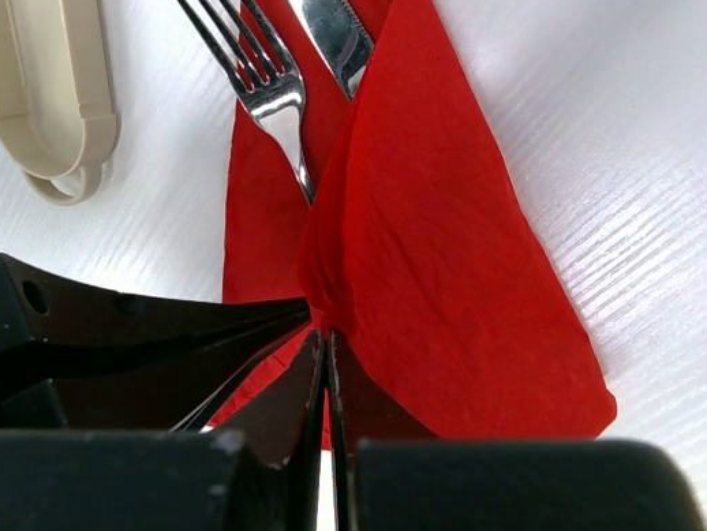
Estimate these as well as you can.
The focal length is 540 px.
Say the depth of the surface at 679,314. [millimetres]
Approx. 188 mm.
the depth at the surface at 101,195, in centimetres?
Approx. 23.9 cm.
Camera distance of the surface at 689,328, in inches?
Approx. 7.4 in.
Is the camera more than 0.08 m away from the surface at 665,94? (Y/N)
Y.
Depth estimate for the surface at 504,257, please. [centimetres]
Approx. 19.7 cm.
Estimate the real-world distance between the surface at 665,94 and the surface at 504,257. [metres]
Approx. 0.071 m.
